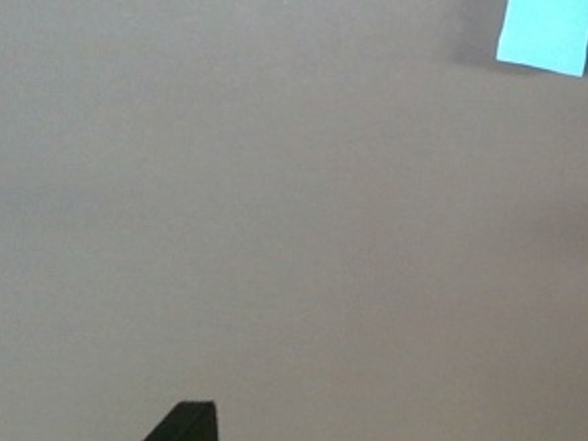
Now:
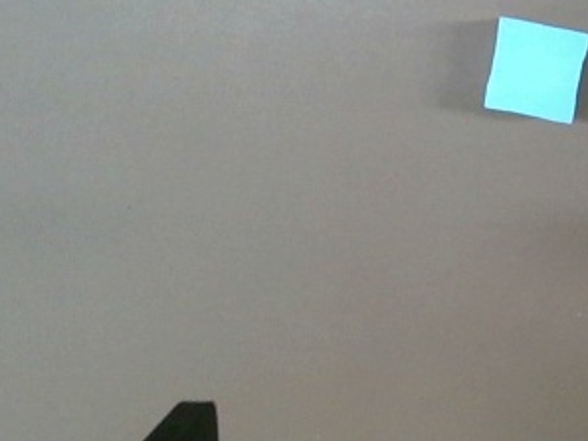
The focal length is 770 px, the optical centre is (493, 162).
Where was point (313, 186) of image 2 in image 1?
[327, 139]
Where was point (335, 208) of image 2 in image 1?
[348, 161]
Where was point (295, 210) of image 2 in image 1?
[309, 163]
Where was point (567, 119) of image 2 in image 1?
[577, 73]
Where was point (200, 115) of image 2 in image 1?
[216, 68]
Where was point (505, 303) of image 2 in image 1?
[514, 256]
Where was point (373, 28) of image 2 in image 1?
out of view
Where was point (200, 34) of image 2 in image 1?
out of view
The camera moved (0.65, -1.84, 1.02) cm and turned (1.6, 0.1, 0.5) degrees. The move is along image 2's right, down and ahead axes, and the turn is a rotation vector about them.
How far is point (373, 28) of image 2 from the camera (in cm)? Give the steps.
In image 1: out of view, so can't triangulate
Estimated depth ~ 55.7 cm
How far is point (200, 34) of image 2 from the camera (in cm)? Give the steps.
In image 1: out of view, so can't triangulate
Estimated depth ~ 56.3 cm
